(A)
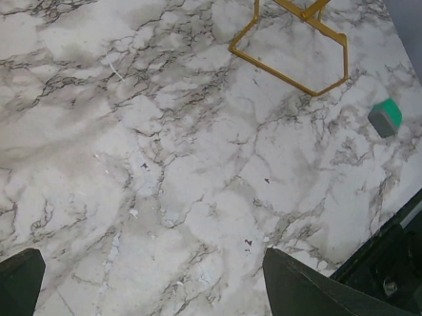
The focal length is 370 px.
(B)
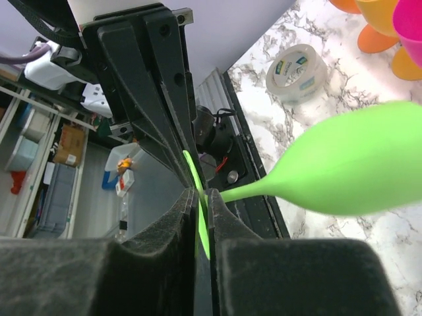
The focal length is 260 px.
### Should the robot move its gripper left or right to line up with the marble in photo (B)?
right

